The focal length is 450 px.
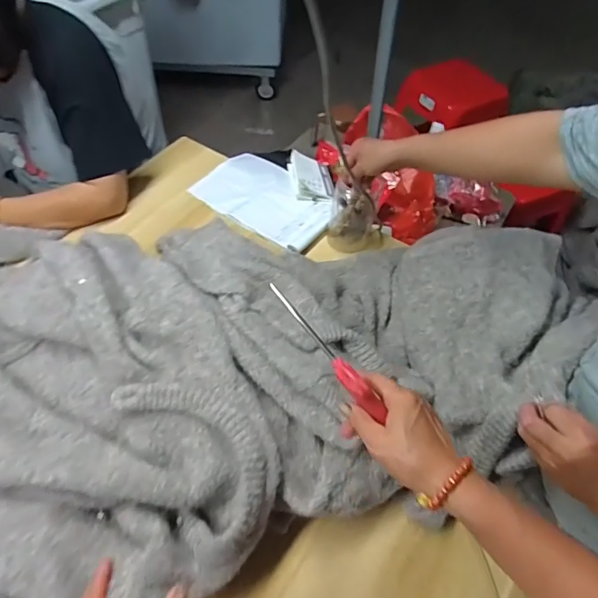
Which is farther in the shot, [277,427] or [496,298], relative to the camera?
[496,298]

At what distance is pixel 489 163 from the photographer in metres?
0.624

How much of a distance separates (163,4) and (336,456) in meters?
2.152

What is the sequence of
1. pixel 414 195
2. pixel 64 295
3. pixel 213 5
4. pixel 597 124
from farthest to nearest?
pixel 213 5, pixel 414 195, pixel 64 295, pixel 597 124

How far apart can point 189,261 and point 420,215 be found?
60.1 cm

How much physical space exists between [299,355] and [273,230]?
0.390 m

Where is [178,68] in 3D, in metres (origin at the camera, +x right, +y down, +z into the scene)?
(-0.577, -1.107, 2.165)

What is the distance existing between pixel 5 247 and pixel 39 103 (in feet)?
0.911

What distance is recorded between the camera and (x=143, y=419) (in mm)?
559

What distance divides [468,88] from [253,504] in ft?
5.448

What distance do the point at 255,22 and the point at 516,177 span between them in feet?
6.342

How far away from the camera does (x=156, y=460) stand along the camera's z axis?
22.11 inches

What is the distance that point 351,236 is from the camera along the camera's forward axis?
86.8 centimetres

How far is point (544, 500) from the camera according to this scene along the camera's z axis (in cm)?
60.3

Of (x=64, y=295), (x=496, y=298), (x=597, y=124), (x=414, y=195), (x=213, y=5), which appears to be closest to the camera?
(x=597, y=124)

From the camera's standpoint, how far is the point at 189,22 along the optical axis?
6.748 ft

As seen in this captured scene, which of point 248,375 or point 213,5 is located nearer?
point 248,375

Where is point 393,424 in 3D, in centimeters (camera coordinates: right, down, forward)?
(8.4, 11.2, 40.4)

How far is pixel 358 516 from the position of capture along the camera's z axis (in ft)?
2.006

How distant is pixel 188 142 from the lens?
1059mm

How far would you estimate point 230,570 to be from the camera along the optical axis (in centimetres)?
52.0

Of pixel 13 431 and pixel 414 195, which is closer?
pixel 13 431

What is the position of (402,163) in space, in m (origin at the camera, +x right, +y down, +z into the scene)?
(0.163, -0.213, 0.706)
